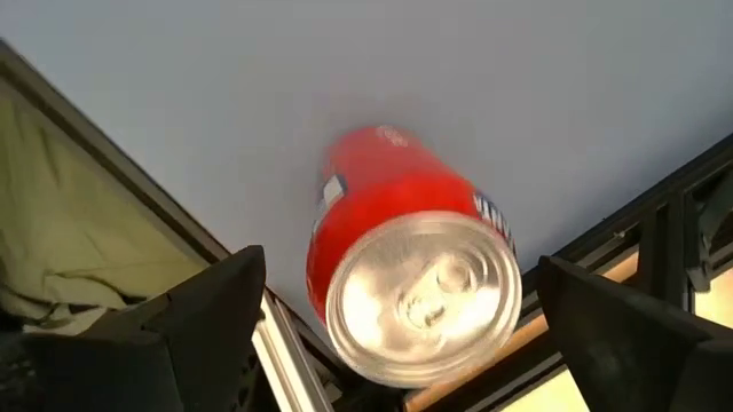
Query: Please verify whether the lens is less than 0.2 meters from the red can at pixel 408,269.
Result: Yep
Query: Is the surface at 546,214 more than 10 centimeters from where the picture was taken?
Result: Yep
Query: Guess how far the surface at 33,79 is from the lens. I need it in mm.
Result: 178 millimeters
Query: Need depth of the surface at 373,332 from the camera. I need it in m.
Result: 0.106 meters
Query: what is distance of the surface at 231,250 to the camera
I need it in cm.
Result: 22.1 centimeters
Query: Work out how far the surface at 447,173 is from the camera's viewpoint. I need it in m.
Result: 0.113 meters
